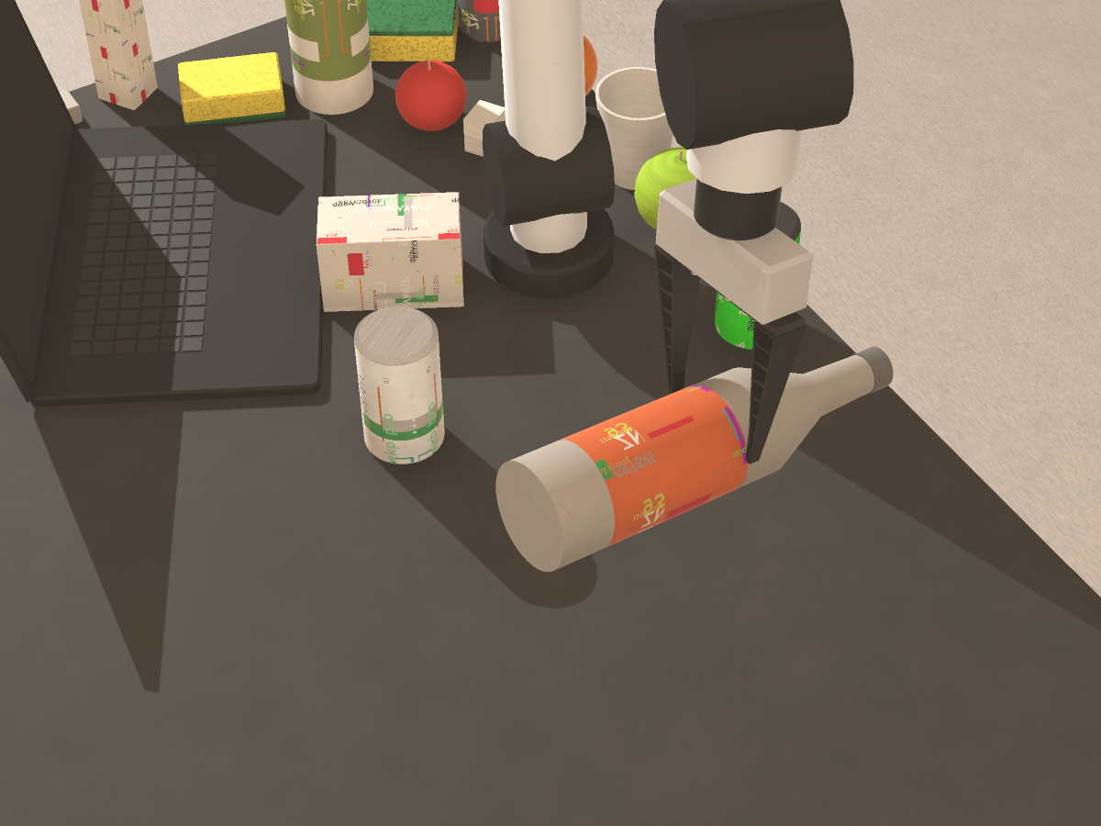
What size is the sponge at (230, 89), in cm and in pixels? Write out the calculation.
Physical span ≈ 9.5 cm
Edges: (181, 95), (281, 84)
Span in pixels = √((281 − 181)² + (95 − 84)²) = 101 px
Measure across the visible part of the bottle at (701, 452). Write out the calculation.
Physical span ≈ 7.4 cm
Edges: (676, 392), (719, 495)
Span in pixels = √((719 − 676)² + (495 − 392)²) = 112 px
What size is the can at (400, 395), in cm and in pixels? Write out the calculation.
Physical span ≈ 13.2 cm
Edges: (394, 306), (405, 464)
Span in pixels = √((405 − 394)² + (464 − 306)²) = 158 px
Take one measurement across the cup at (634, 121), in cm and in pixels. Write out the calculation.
Physical span ≈ 9.1 cm
Edges: (622, 69), (644, 162)
Span in pixels = √((644 − 622)² + (162 − 69)²) = 96 px
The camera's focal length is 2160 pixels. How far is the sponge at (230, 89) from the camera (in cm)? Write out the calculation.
Distance = focal length × physical span / span in pixels = 2160 × 9.5 / 101 = 203.2 cm
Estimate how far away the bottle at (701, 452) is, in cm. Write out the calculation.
Distance = focal length × physical span / span in pixels = 2160 × 7.4 / 112 = 142.7 cm
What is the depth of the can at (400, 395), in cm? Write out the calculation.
Distance = focal length × physical span / span in pixels = 2160 × 13.2 / 158 = 180.5 cm
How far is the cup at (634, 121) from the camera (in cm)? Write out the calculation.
Distance = focal length × physical span / span in pixels = 2160 × 9.1 / 96 = 204.8 cm
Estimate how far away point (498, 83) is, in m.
2.109
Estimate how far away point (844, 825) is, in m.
1.518
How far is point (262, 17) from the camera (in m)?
3.457
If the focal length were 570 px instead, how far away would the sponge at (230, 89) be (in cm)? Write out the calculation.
Distance = focal length × physical span / span in pixels = 570 × 9.5 / 101 = 53.6 cm
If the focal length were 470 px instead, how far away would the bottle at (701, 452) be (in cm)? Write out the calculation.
Distance = focal length × physical span / span in pixels = 470 × 7.4 / 112 = 31.1 cm
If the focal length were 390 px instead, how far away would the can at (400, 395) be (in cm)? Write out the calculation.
Distance = focal length × physical span / span in pixels = 390 × 13.2 / 158 = 32.6 cm
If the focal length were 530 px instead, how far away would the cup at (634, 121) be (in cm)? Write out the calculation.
Distance = focal length × physical span / span in pixels = 530 × 9.1 / 96 = 50.2 cm
